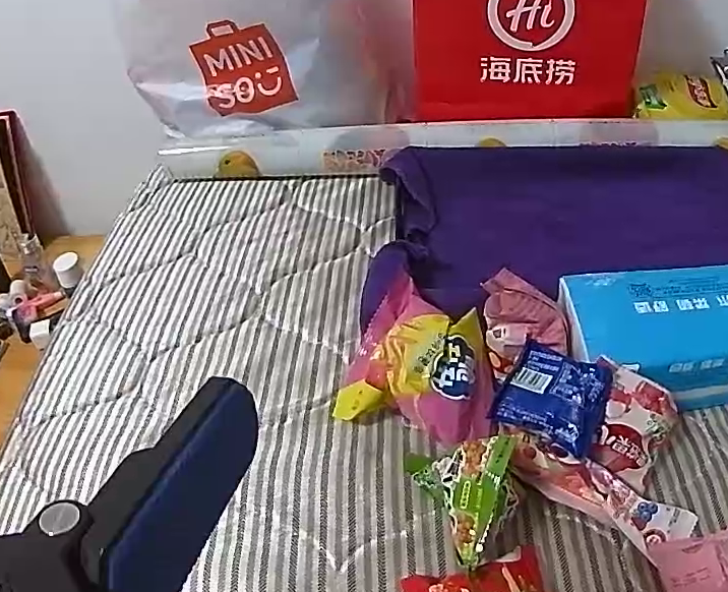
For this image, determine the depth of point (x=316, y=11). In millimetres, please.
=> 527 millimetres
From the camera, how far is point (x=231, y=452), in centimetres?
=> 10.7 centimetres
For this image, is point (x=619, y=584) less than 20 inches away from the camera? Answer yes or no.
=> yes
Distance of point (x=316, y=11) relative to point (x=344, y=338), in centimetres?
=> 29.6 centimetres
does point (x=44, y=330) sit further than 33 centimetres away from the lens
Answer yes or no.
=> yes
